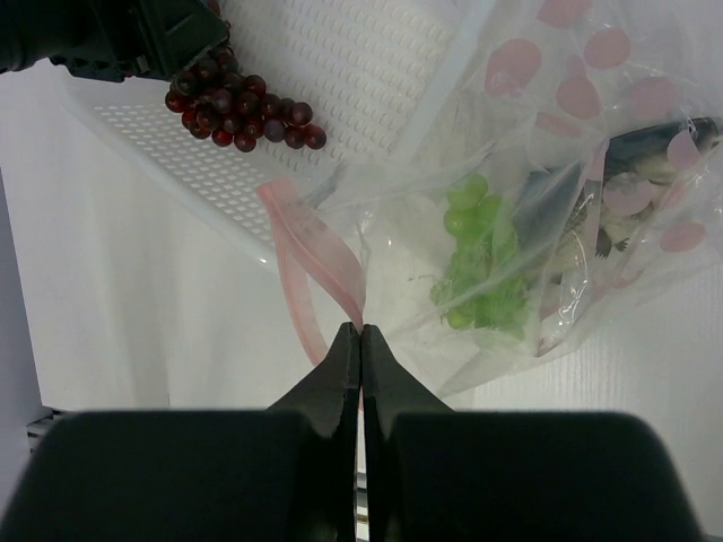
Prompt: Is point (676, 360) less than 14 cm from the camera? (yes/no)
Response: no

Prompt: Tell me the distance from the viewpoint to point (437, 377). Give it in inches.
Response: 15.6 in

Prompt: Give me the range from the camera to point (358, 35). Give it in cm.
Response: 38.1 cm

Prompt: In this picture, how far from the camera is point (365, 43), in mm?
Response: 379 mm

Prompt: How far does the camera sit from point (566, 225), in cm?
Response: 32.1 cm

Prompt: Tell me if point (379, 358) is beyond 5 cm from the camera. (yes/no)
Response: yes

